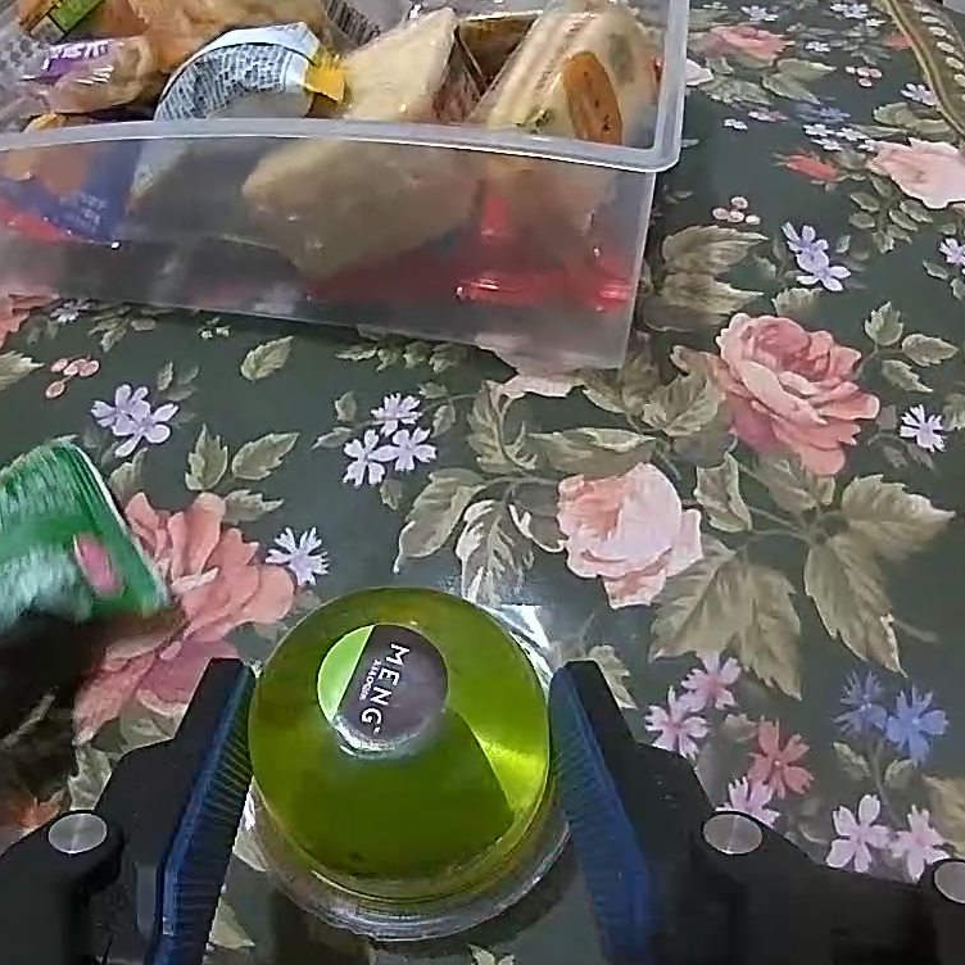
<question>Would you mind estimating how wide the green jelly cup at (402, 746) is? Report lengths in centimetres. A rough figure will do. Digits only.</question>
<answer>4</answer>
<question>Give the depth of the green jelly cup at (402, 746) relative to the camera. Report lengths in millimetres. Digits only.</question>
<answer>92</answer>
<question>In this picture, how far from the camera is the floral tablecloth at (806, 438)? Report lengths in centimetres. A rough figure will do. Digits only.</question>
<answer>18</answer>
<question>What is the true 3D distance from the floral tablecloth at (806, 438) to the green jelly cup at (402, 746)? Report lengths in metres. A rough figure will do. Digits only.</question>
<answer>0.14</answer>
